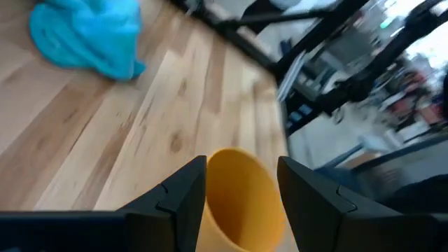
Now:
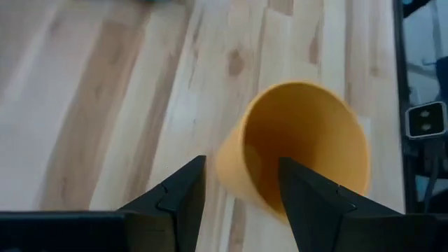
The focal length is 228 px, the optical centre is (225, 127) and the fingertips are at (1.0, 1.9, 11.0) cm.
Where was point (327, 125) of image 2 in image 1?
[255, 189]
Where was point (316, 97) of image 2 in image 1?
[247, 165]
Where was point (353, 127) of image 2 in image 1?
[273, 190]
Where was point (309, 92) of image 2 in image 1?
[244, 160]
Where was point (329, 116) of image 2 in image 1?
[256, 183]
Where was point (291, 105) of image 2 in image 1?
[230, 169]
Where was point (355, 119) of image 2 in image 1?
[275, 186]
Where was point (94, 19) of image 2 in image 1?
[56, 82]
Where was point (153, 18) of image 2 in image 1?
[111, 94]
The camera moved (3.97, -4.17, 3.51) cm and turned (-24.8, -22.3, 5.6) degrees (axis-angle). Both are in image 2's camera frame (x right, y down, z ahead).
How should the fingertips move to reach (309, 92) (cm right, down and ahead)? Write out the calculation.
In image 1: (244, 160)
Lens distortion: small
Corrected for the turn = (244, 160) rotated by (24.8, 22.3, -5.6) degrees = (344, 48)
Shift in y = 48 - 92 = -44 px
Pixels from centre = 48 - 127 = -79 px
Depth = (focal length * move down - pixels from centre * move ahead) / shift = (228 * (-4.17) - (-79) * 3.51) / (-44) = (-950.76 - (-277.29)) / (-44) = -673.47 / (-44) = 15.3 cm
Right of the camera = (x - centre x) * depth / focal length = (309 - 225) * 15.3 / 228 = 5.6 cm
Down from the camera = (y - centre y) * depth / focal length = (92 - 127) * 15.3 / 228 = -2.3 cm
From the fingertips = (right, down, depth) - fingertips = (5.6, -2.3, 15.3) - (1.0, 1.9, 11.0) = (4.6, -4.2, 4.3) cm
If I closed now, would that point be between the fingertips? no
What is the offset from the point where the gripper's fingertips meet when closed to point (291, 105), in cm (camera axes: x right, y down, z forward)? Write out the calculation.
In image 1: (230, 169)
Lens distortion: small
Corrected for the turn = (230, 169) rotated by (24.8, 22.3, -5.6) degrees = (326, 61)
Shift in y = 61 - 105 = -44 px
Pixels from centre = 61 - 127 = -66 px
Depth = (focal length * move down - pixels from centre * move ahead) / shift = (228 * (-4.17) - (-66) * 3.51) / (-44) = (-950.76 - (-231.66)) / (-44) = -719.1 / (-44) = 16.3 cm
Right of the camera = (x - centre x) * depth / focal length = (291 - 225) * 16.3 / 228 = 4.7 cm
Down from the camera = (y - centre y) * depth / focal length = (105 - 127) * 16.3 / 228 = -1.6 cm
From the fingertips = (right, down, depth) - fingertips = (4.7, -1.6, 16.3) - (1.0, 1.9, 11.0) = (3.7, -3.5, 5.3) cm
If I closed now, would that point be between the fingertips? no
